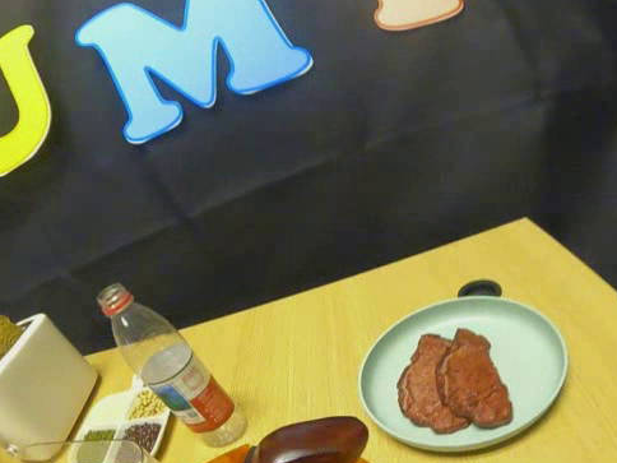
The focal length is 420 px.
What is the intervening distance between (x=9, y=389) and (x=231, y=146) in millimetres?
524

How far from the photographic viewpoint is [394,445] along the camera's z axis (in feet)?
1.01

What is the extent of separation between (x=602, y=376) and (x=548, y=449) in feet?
0.31

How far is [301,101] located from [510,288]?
16.84 inches

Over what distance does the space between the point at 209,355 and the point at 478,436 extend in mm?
400

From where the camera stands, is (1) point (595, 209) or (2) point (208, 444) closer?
(2) point (208, 444)

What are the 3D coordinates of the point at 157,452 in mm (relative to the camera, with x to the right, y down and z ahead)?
(-172, 286, 384)

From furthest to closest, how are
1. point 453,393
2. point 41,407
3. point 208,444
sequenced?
point 41,407 > point 208,444 > point 453,393

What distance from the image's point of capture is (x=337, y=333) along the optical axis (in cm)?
49.7

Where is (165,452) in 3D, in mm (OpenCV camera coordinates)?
(-162, 283, 383)

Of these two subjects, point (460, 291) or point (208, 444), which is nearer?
point (208, 444)

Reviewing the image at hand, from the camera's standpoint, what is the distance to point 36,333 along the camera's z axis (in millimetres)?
481

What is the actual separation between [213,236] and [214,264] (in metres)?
0.06

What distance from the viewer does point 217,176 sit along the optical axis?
2.124 feet

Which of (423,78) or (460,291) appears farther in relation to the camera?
(423,78)

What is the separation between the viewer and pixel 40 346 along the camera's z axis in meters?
0.48

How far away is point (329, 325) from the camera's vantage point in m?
0.52

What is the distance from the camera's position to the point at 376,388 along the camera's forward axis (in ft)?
1.22

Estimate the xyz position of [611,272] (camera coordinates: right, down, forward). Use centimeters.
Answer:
(59.4, 7.0, 63.5)

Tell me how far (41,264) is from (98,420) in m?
0.40

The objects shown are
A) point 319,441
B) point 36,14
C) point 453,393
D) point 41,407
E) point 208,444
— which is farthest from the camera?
point 36,14

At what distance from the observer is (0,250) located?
66.9 centimetres

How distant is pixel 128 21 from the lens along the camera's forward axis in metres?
0.56
